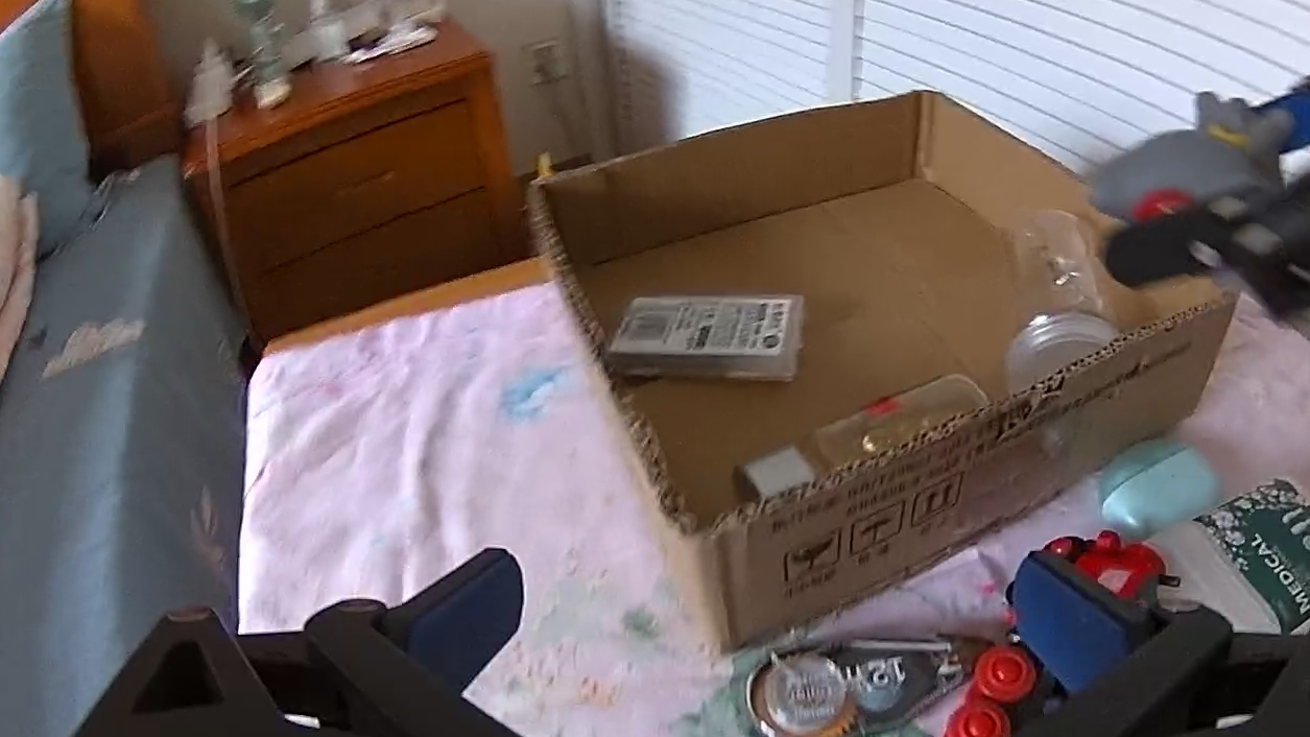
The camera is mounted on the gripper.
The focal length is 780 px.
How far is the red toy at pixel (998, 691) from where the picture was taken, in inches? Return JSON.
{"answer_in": 8.5}
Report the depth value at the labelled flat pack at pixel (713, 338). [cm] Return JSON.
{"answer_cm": 34.0}
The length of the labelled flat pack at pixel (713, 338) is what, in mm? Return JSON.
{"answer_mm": 84}
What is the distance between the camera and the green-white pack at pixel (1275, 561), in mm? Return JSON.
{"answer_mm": 226}
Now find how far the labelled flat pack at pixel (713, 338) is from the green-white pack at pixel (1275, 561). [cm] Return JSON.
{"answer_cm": 24.7}
